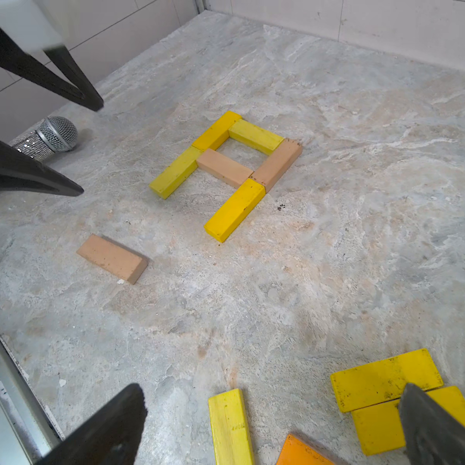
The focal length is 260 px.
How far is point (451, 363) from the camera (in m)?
0.240
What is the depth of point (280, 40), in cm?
55.9
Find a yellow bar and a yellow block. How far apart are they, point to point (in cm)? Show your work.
Yellow bar: pixel (233, 449), depth ≈ 22.0 cm
Yellow block: pixel (367, 384), depth ≈ 22.7 cm
Gap in the image plane ≈ 12.5 cm
Depth gap = 22.7 - 22.0 = 0.7 cm
Total distance = sqrt(gap in the image plane^2 + depth gap^2) = sqrt(12.5^2 + 0.7^2) = 12.5 cm
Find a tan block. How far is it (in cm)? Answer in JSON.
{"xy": [112, 257], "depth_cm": 32.2}
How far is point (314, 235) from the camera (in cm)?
32.0
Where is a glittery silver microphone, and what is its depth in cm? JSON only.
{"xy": [52, 138], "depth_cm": 41.9}
